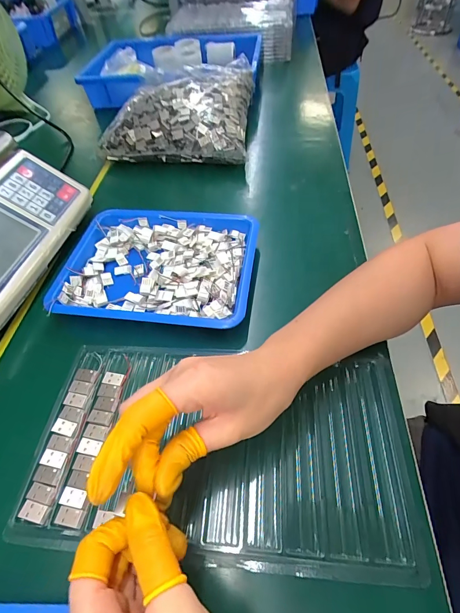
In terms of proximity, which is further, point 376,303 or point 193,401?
point 376,303

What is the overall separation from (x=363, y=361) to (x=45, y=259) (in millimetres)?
365

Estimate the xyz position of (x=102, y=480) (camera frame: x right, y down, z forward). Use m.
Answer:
(-0.064, 0.087, 0.166)

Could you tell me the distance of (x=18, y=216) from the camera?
39.0 cm

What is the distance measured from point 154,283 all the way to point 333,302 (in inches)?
7.54

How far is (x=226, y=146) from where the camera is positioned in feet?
1.638

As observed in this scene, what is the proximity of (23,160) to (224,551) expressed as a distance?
1.556 feet

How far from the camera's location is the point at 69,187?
17.40 inches

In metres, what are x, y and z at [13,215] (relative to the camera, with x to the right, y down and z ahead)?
(-0.251, -0.105, 0.386)

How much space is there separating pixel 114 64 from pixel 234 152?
0.387 meters

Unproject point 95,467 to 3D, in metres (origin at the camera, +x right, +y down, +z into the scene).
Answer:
(-0.067, 0.081, 0.167)

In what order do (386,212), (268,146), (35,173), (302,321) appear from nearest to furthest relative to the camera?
(302,321), (35,173), (268,146), (386,212)

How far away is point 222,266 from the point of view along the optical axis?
14.87 inches

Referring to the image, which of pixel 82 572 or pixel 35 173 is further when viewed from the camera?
pixel 35 173

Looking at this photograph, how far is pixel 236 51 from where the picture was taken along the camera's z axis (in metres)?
0.737

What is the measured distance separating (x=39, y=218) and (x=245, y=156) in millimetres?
298

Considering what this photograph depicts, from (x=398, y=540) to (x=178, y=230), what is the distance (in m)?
0.366

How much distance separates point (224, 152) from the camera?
1.655 feet

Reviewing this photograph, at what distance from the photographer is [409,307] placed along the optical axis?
0.308 m

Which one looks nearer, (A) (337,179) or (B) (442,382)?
(A) (337,179)

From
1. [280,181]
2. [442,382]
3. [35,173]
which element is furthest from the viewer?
[442,382]

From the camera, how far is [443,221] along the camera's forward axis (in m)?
2.396

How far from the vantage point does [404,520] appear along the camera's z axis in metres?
0.236
